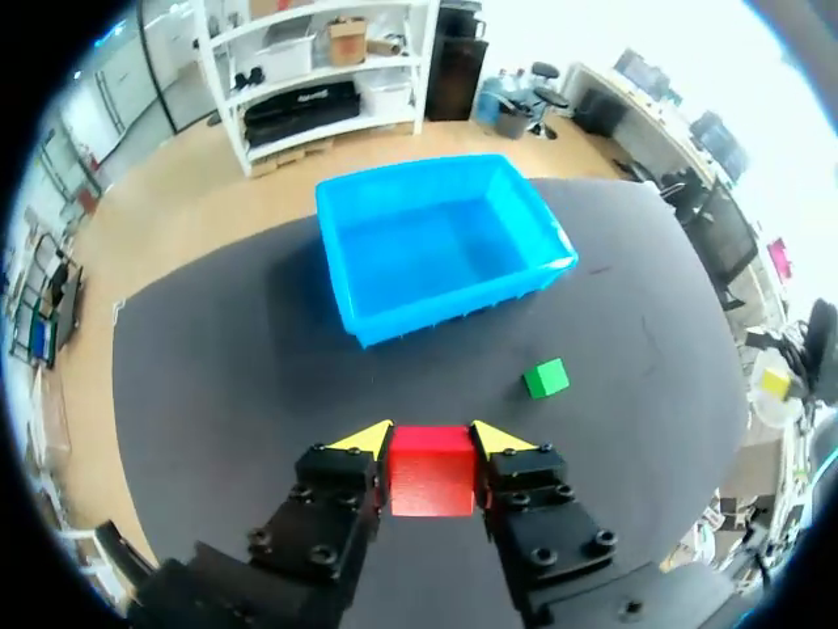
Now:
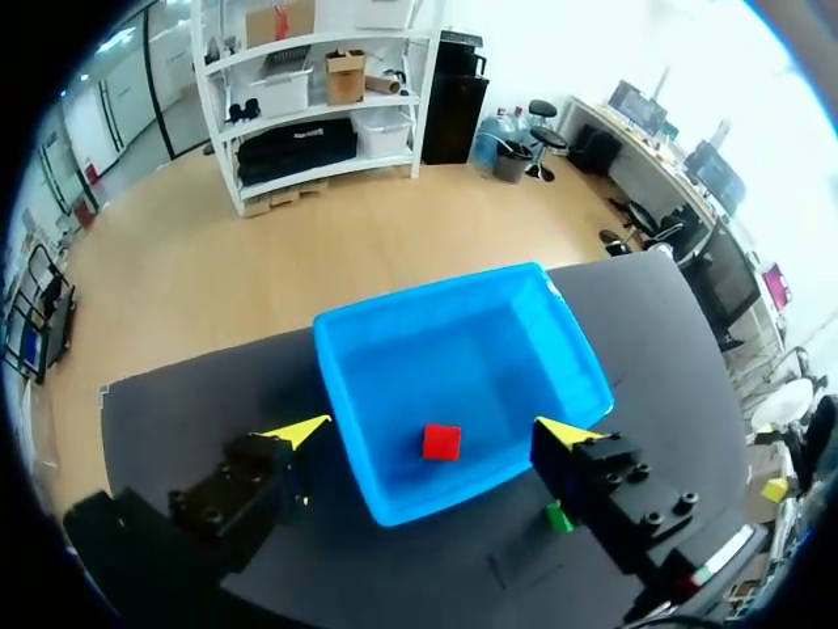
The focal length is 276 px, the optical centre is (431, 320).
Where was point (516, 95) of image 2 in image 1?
[518, 57]
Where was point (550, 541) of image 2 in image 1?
[533, 414]
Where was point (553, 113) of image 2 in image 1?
[555, 74]
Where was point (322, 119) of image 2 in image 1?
[326, 83]
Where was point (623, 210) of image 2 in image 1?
[627, 171]
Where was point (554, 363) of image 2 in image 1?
[526, 239]
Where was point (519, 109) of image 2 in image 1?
[521, 70]
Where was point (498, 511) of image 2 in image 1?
[476, 368]
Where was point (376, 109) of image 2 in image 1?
[378, 70]
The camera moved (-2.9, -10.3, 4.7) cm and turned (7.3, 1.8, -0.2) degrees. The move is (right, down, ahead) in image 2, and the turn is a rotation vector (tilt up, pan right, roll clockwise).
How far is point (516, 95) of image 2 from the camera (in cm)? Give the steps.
Match in image 1: (518, 57)
Lens distortion: too large to triangulate
Estimated depth ~ 144.7 cm
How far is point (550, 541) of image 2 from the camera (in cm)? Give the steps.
Match in image 1: (533, 414)
Lens distortion: too large to triangulate
Estimated depth ~ 19.9 cm
